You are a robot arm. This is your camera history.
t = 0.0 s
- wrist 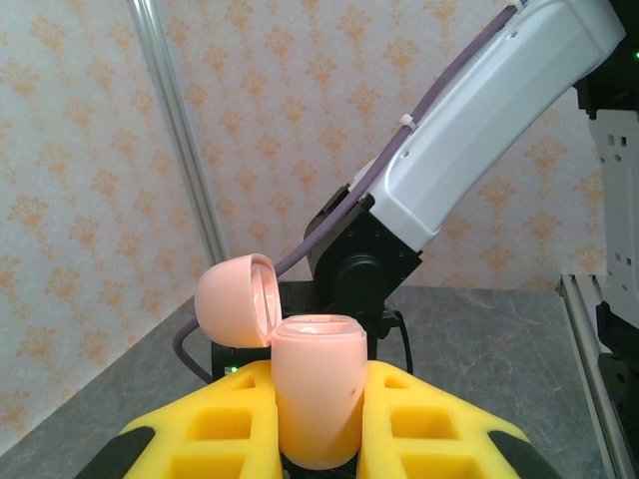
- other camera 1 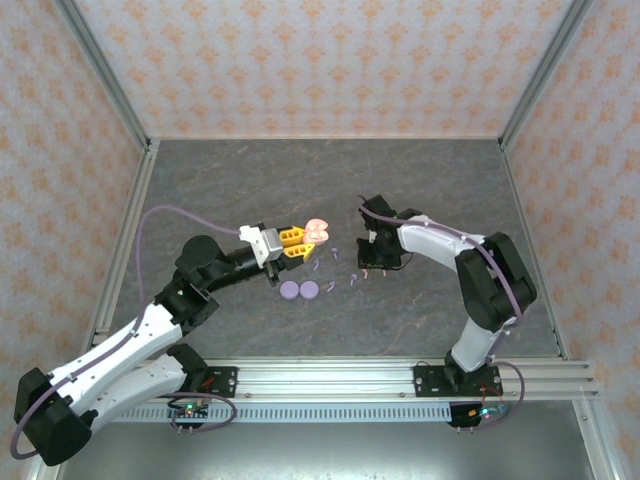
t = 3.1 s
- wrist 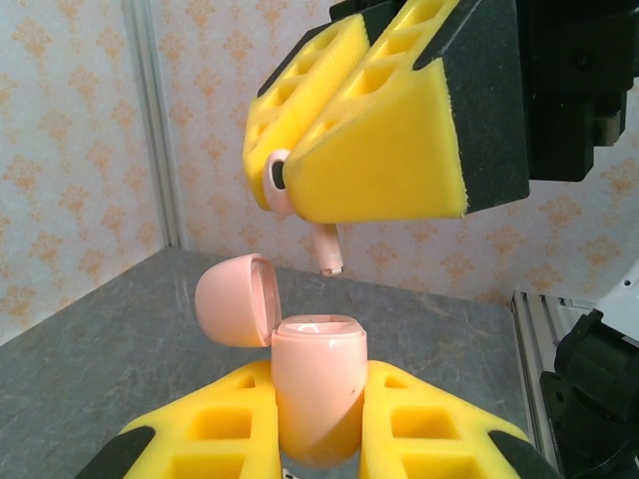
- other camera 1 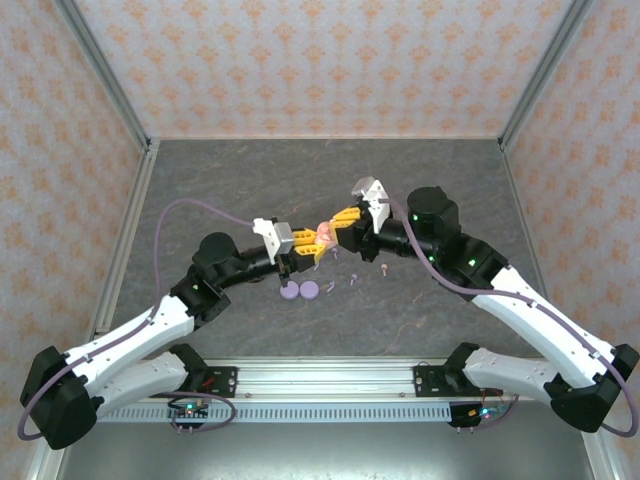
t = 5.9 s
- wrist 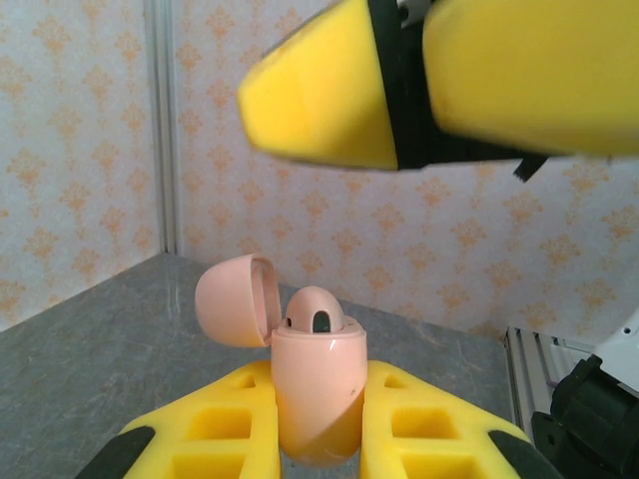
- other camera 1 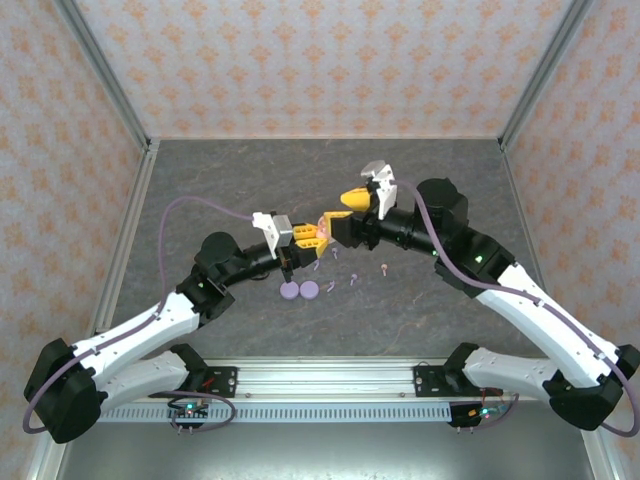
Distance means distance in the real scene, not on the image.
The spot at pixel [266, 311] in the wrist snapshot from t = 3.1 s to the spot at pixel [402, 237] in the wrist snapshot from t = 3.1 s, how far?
0.671 meters.

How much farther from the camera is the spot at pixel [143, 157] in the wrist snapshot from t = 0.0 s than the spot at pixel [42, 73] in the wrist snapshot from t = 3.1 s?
0.183 meters.

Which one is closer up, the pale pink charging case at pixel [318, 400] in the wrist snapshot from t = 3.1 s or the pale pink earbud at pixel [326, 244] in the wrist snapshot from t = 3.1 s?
The pale pink charging case.

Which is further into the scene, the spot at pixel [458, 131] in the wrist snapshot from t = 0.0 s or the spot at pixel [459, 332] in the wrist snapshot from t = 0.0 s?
The spot at pixel [459, 332] in the wrist snapshot from t = 0.0 s.

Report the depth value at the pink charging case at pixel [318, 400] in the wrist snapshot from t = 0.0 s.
0.074 meters.

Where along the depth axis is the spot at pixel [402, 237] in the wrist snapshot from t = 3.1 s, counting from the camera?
0.734 meters.

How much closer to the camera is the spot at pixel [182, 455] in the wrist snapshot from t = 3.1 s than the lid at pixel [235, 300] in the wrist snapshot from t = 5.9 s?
0.023 meters.

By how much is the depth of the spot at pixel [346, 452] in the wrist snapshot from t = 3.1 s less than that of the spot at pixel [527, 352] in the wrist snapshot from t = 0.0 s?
0.454 meters.

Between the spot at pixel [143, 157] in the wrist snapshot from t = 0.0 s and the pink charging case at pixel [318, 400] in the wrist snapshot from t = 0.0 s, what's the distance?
0.811 meters.

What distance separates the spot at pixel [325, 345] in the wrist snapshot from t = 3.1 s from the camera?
0.073 meters.

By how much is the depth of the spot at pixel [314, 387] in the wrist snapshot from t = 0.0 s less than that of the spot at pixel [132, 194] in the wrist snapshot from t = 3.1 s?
0.728 meters.

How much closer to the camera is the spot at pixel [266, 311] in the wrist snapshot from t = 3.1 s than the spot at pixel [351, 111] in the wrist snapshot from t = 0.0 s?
0.623 meters.

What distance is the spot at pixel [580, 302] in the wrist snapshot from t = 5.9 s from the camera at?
0.644 meters.

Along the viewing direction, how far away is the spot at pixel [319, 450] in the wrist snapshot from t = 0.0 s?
0.075 meters.

